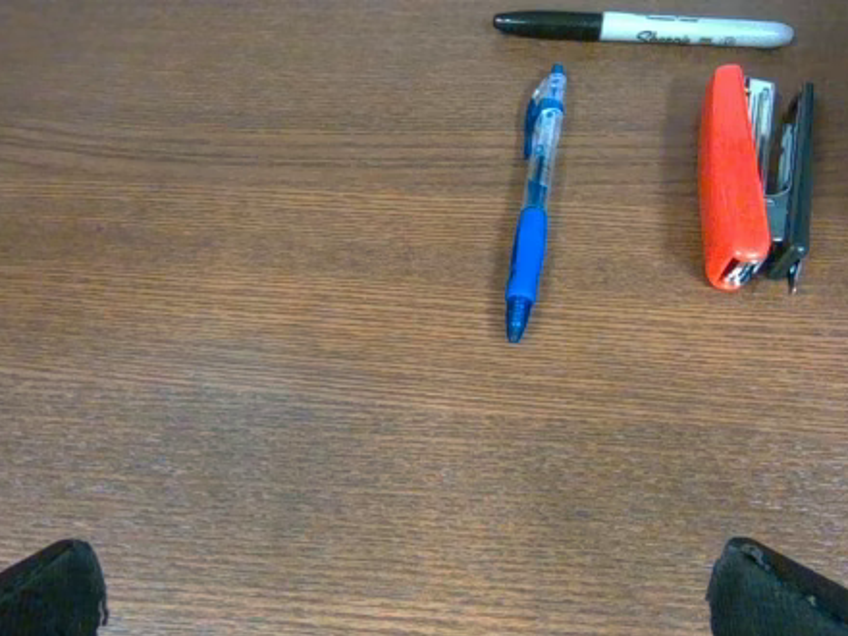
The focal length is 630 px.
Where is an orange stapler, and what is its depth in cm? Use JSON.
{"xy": [752, 195], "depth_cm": 22.6}
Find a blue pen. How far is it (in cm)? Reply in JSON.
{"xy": [542, 118], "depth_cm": 26.7}
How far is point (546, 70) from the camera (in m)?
0.293
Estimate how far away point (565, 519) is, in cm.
19.8
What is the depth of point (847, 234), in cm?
24.1
